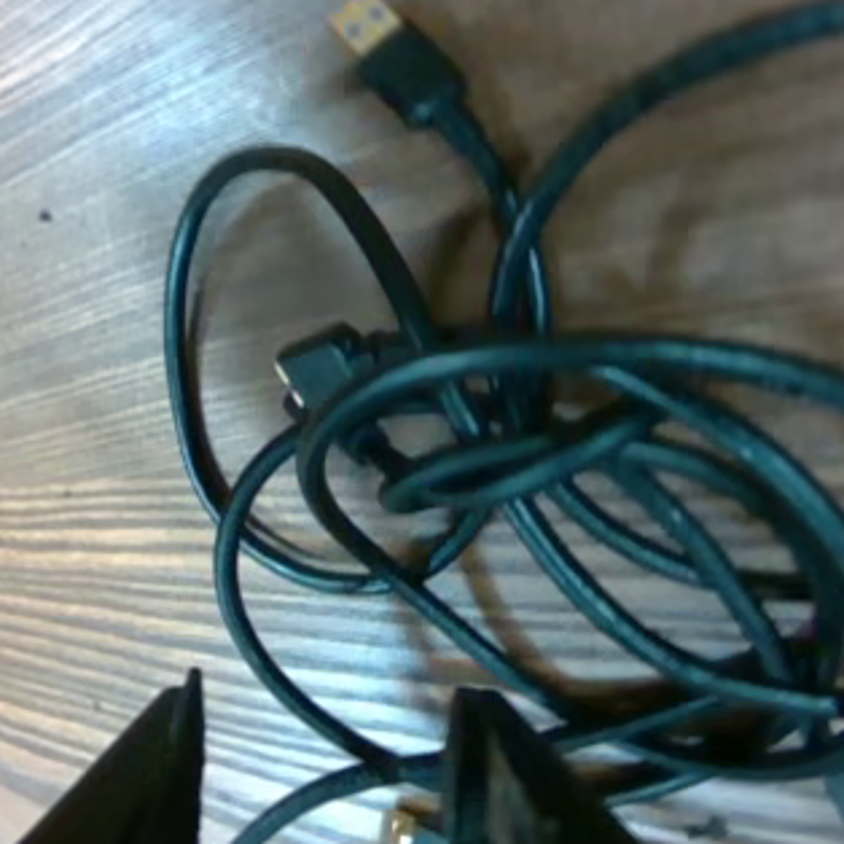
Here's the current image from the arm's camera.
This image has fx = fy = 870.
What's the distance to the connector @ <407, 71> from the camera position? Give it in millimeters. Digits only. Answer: 178
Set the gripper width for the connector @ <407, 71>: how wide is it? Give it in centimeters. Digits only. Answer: 1.5
